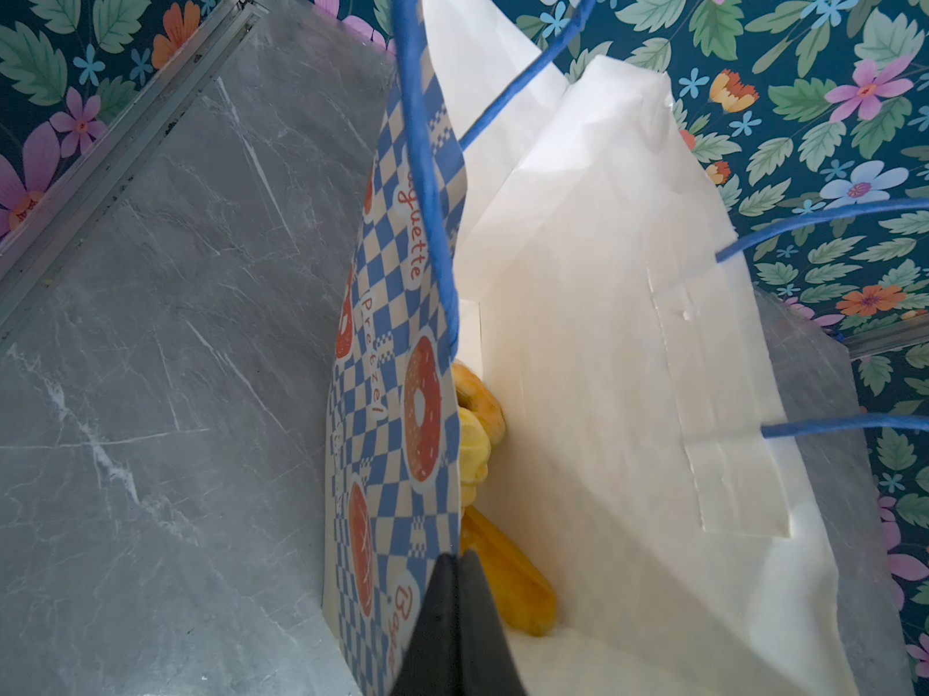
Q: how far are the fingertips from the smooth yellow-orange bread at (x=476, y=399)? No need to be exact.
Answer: 24 cm
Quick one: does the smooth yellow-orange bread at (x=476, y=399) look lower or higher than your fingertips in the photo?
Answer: higher
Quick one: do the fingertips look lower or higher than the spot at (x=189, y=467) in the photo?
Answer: lower
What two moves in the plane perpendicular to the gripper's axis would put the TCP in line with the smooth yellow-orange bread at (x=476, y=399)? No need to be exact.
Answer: 1 cm right, then 10 cm down
